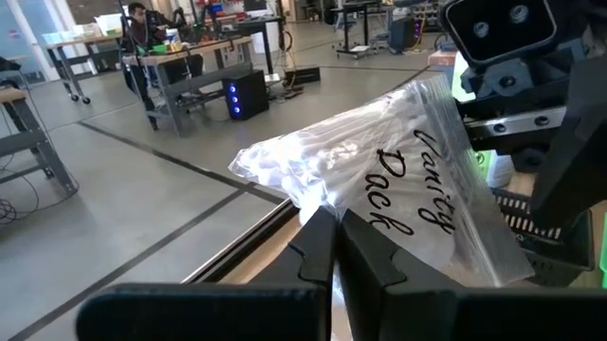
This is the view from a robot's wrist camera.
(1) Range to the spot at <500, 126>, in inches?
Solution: Roughly 7.0 inches.
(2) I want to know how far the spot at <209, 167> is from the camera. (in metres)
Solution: Roughly 2.796 metres.
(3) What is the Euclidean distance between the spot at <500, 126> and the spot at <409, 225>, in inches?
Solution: Roughly 4.2 inches.
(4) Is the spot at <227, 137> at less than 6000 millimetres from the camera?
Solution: Yes.
